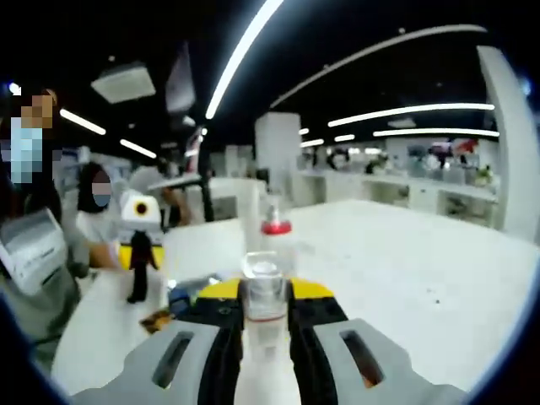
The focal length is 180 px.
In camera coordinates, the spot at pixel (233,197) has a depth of 213.0 centimetres.
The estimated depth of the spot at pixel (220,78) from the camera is 254.5 centimetres.
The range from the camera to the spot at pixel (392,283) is 24.3 centimetres.
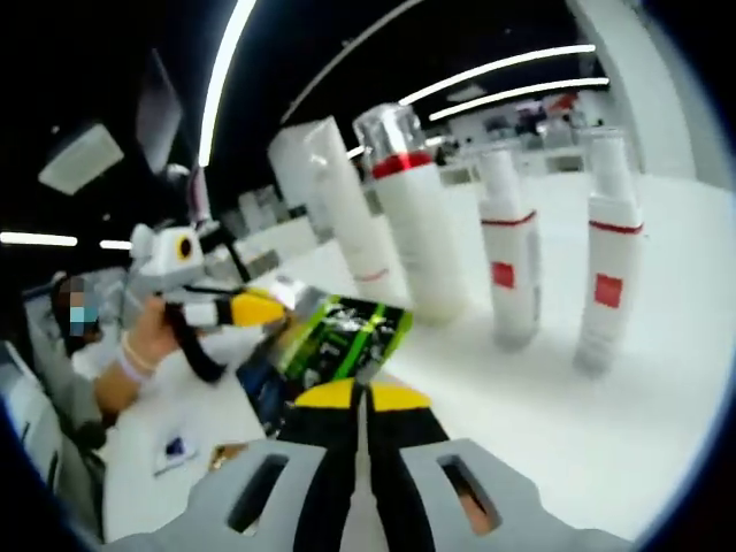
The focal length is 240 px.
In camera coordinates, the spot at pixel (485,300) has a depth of 18.9 centimetres.
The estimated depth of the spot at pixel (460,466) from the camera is 4.9 centimetres.
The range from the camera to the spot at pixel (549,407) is 8.4 centimetres.
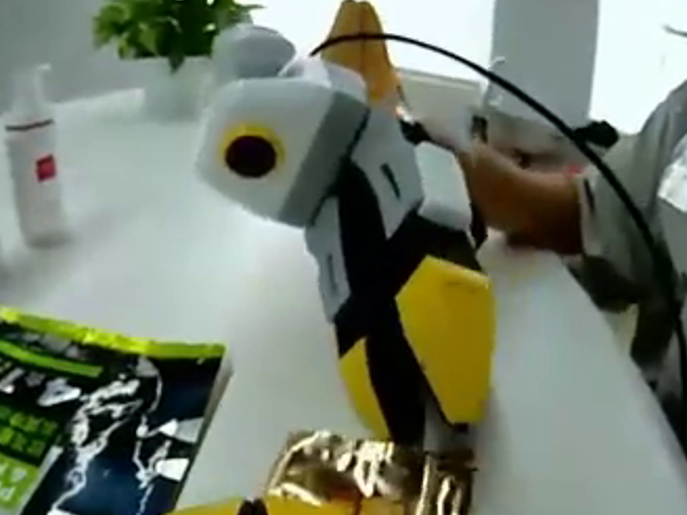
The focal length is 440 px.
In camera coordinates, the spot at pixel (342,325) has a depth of 18.4 centimetres.
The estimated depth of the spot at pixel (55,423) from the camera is 11.8 centimetres.
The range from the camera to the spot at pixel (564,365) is 21.4 centimetres.
